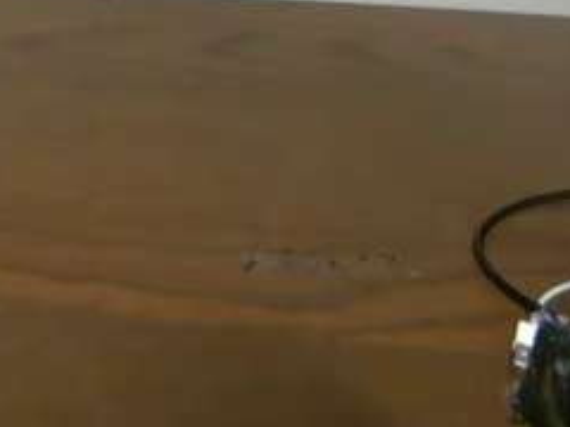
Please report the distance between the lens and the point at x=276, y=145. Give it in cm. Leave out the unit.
43.1
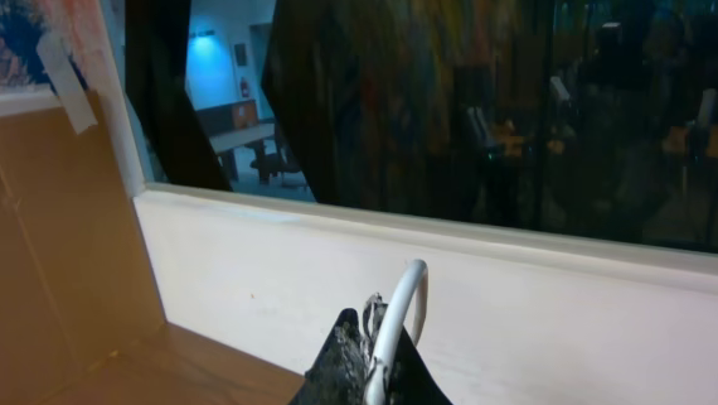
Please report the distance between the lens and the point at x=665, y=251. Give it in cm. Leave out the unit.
49.1
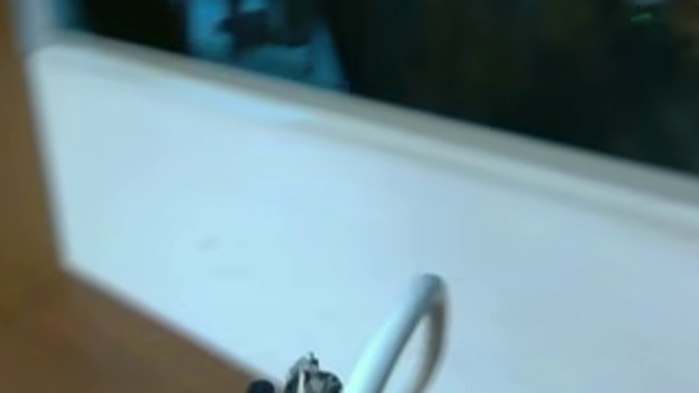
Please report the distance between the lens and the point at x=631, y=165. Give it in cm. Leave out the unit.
59.4
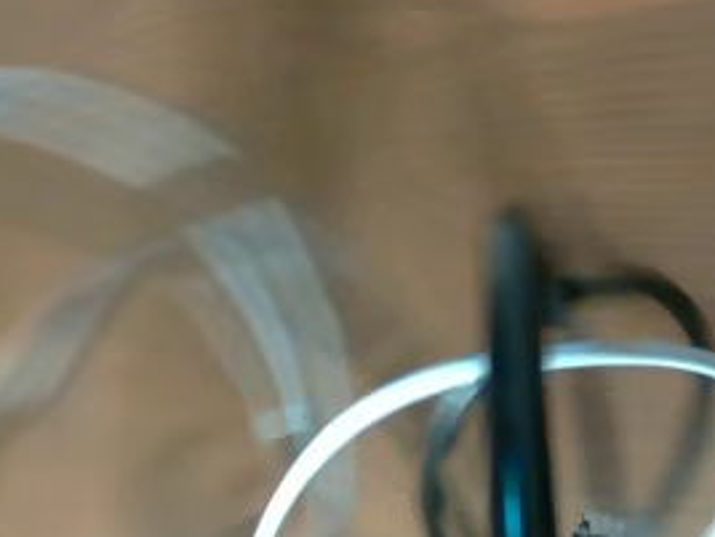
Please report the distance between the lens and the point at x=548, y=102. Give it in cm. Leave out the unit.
26.7
